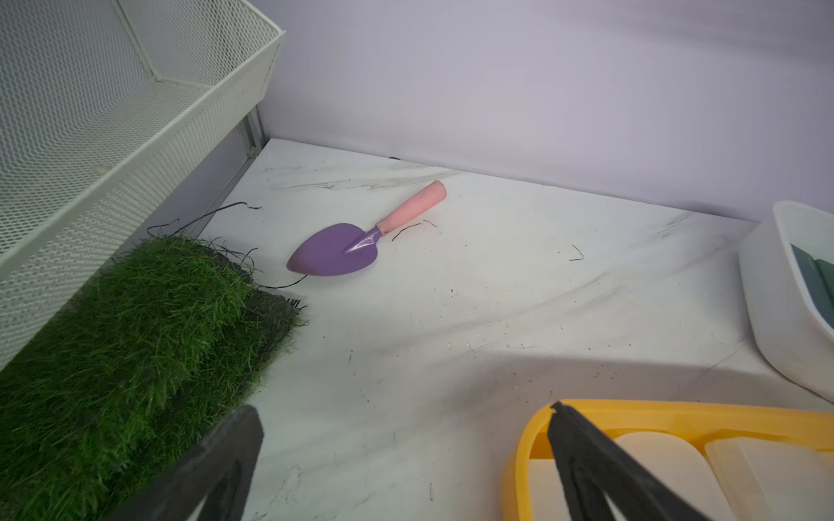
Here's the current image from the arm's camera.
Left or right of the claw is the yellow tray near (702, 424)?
Right.
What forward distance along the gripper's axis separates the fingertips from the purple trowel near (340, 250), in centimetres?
Approx. 24.2 centimetres.
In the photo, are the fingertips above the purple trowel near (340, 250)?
No.
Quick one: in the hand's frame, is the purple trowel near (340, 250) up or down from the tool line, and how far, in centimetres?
5.9 centimetres down.
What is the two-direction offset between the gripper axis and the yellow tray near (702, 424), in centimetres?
20.6 centimetres right and 10.5 centimetres down.
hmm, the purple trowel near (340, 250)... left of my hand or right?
Left.
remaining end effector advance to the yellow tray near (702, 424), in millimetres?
Approx. 72 millimetres.
